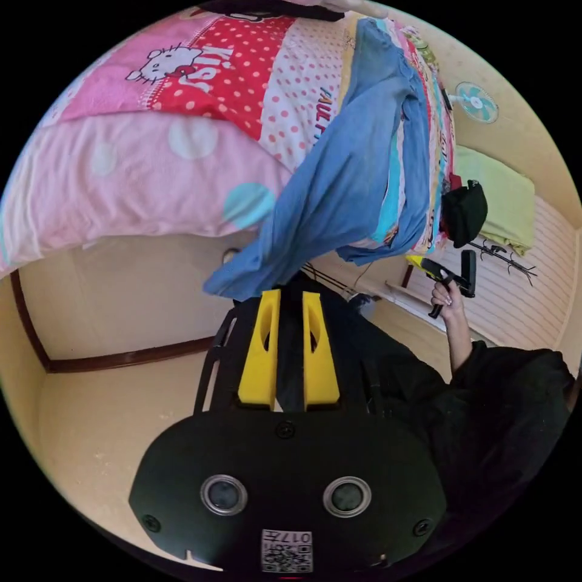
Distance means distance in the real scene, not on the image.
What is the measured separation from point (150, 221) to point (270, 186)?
0.13 meters

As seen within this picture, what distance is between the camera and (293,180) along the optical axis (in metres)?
0.15

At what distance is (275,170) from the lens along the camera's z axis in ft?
0.49

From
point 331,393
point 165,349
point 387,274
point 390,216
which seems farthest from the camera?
point 387,274

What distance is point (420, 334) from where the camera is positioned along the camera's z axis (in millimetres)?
1247

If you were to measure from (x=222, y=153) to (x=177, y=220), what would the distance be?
0.08 metres

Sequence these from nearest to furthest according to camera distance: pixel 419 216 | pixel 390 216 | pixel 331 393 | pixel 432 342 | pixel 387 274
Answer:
pixel 331 393 < pixel 390 216 < pixel 419 216 < pixel 432 342 < pixel 387 274

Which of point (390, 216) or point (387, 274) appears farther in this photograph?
point (387, 274)

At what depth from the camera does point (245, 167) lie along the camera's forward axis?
0.13 meters

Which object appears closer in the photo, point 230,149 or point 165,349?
point 230,149

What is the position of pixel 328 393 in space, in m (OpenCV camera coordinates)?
(0.014, 0.039, 0.063)

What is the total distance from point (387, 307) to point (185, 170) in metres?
1.91

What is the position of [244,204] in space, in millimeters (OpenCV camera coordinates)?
(-53, -100, 163)

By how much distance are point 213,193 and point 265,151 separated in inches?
2.62

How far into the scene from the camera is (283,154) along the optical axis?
0.14m

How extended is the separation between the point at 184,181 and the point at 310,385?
7.24 inches

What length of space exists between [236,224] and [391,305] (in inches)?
75.81

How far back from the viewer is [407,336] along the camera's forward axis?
47.60 inches

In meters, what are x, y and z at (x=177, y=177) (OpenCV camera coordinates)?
(-0.104, -0.107, 0.108)

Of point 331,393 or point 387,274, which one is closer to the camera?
point 331,393

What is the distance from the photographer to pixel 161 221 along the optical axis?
0.14m

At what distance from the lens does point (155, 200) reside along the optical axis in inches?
4.41

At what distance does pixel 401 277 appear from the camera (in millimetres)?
2377
